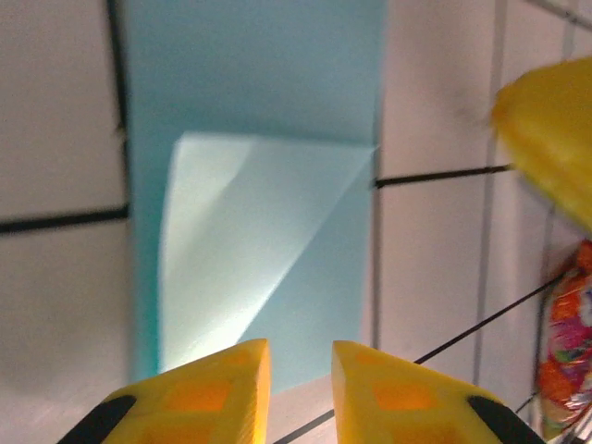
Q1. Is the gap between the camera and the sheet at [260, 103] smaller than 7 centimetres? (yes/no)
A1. No.

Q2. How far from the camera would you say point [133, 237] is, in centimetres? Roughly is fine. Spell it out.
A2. Ten centimetres.

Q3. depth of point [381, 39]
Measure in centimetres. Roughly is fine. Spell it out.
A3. Fifteen centimetres.

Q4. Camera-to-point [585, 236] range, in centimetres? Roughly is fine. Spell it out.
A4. Thirty-four centimetres.

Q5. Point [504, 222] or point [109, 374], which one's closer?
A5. Point [109, 374].

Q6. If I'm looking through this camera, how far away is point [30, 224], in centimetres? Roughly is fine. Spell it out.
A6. Nine centimetres.

